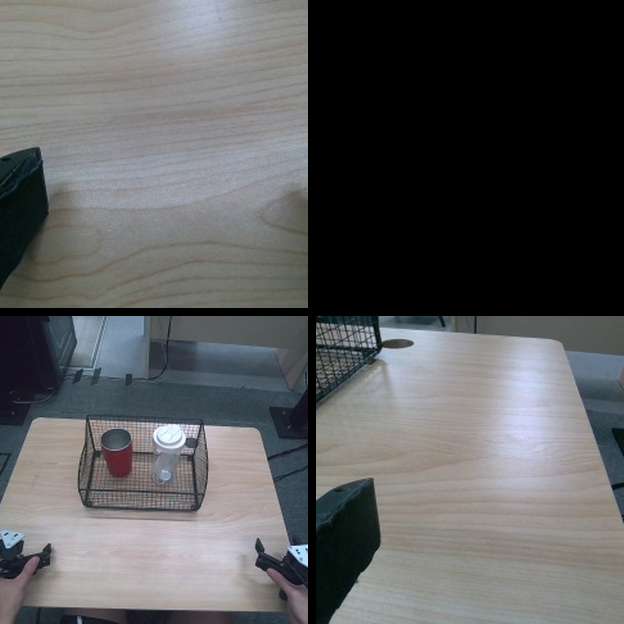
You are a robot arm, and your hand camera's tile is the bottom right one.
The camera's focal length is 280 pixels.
Give me the depth of the spot at (507,498).
Answer:
179 mm
Give me the depth of the spot at (482,360).
Answer:
376 mm
Give me the depth of the spot at (617,362).
Answer:
2282 mm
Give me the depth of the spot at (428,580).
Answer:
137 mm
